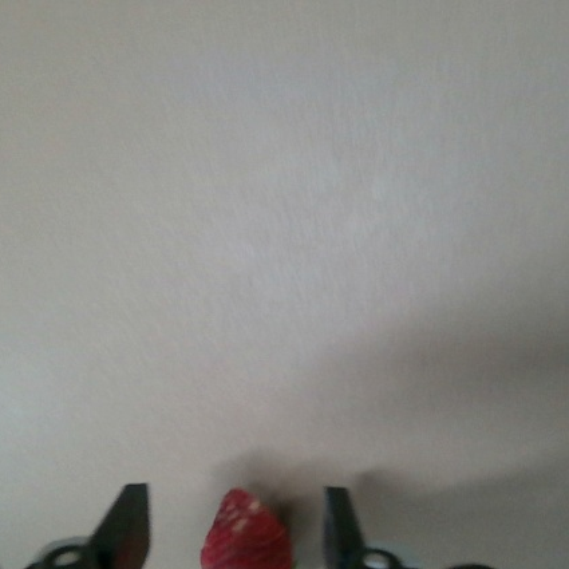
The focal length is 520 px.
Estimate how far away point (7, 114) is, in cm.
21.9
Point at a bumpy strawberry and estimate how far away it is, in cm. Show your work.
Location: (247, 554)
Edges: (209, 532), (292, 568)
Size in the image = √((292 - 209)² + (568 - 532)²) = 90 px
True size ≈ 3.1 cm
Distance from the camera = focal length × true size / size in the image = 520 × 3.1 / 90 = 17.9 cm
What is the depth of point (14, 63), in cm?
21.6
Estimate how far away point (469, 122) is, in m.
0.16
